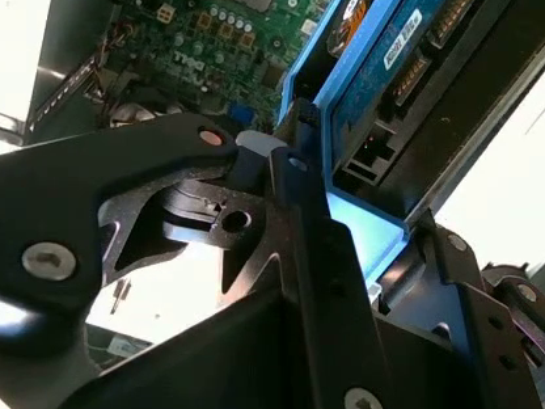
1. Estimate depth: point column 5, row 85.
31.5 centimetres.
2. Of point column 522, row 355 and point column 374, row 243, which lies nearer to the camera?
Point column 522, row 355.
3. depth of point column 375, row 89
13.6 centimetres.
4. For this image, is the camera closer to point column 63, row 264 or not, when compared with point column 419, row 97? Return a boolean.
True
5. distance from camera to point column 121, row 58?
44.3 centimetres.
